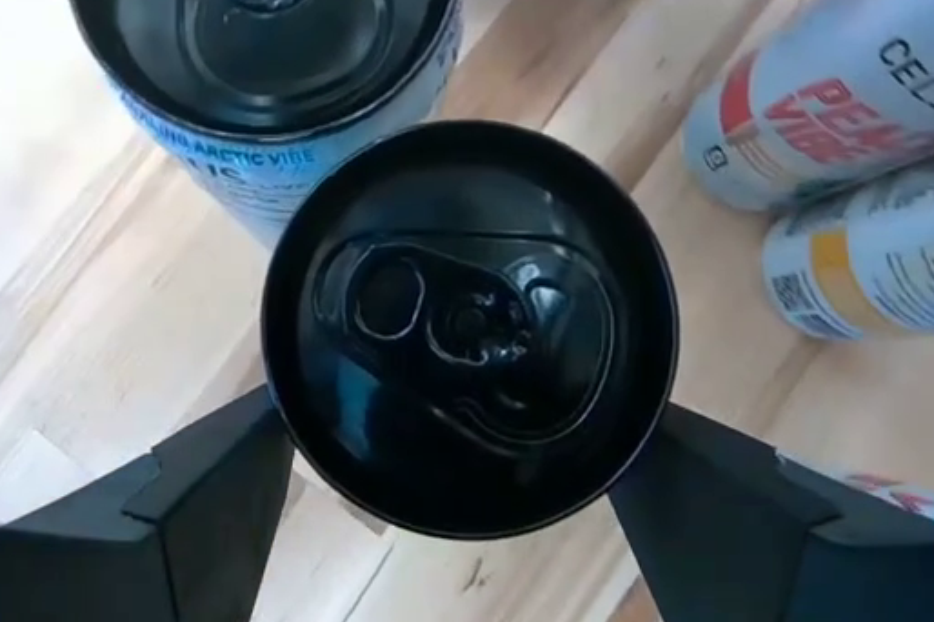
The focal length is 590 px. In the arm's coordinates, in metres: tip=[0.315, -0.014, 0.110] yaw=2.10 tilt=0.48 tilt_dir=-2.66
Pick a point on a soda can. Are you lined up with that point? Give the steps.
Soda can: at (869, 257)
Spot straight below the gripper: (452, 407)
Error right in the picture ≈ 0.145 m
Error up in the picture ≈ 0.044 m
Picture right, in the arm's axes = (cos(yaw), sin(yaw)) = (cos(2.10), sin(2.10)) = (-0.505, 0.863)
Picture up, in the arm's axes = (-sin(yaw), cos(yaw)) = (-0.863, -0.505)
Move = error right * picture right + error up * picture up = 0.145 * (-0.505, 0.863) + 0.044 * (-0.863, -0.505) = (-0.111, 0.103) m
Target = tip + move = (0.315, -0.014) + (-0.111, 0.103) = (0.204, 0.089) m
Length of the move = sqrt((-0.111)^2 + 0.103^2) = 0.151 m
Lined up (within 0.02 m)? 0.151 >= 0.02, so no
